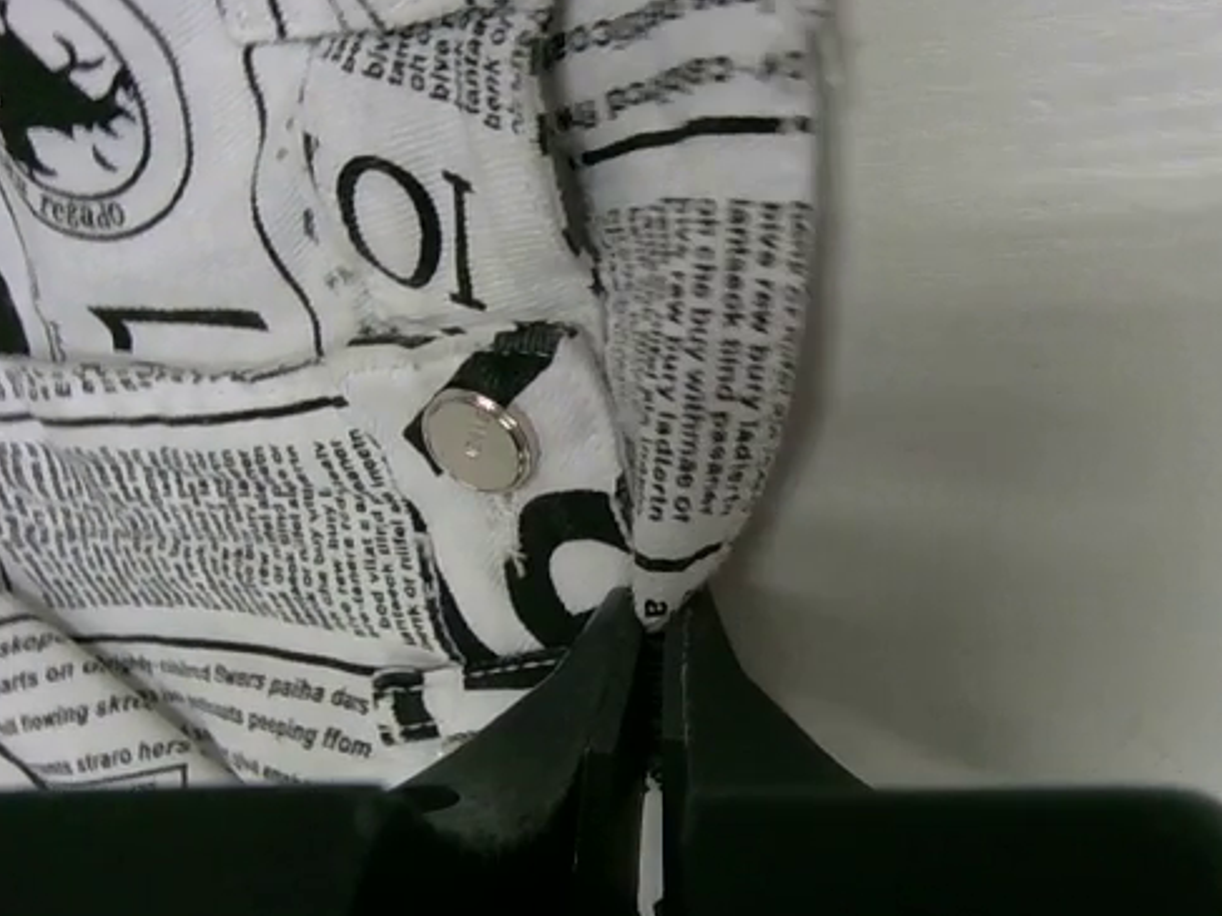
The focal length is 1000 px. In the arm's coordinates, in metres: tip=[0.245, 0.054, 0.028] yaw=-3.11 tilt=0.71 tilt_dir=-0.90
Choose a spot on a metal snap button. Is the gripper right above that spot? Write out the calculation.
Metal snap button: at (478, 442)
Spot straight below the gripper: (665, 607)
Gap right in the image ≈ -0.028 m
Gap up in the image ≈ 0.024 m
Image right, in the arm's axes = (cos(yaw), sin(yaw)) = (cos(-3.11), sin(-3.11)) = (-1.000, -0.032)
Image up, in the arm's axes = (-sin(yaw), cos(yaw)) = (0.032, -1.000)
Move = gap right × image right + gap up × image up = -0.028 × (-1.000, -0.032) + 0.024 × (0.032, -1.000) = (0.029, -0.023) m
New position = tip + move = (0.245, 0.054) + (0.029, -0.023) = (0.274, 0.031) m
Length of the move = √(0.029² + (-0.023)²) = 0.037 m
Lined up (within 0.02 m)? 0.037 ≥ 0.02, so no
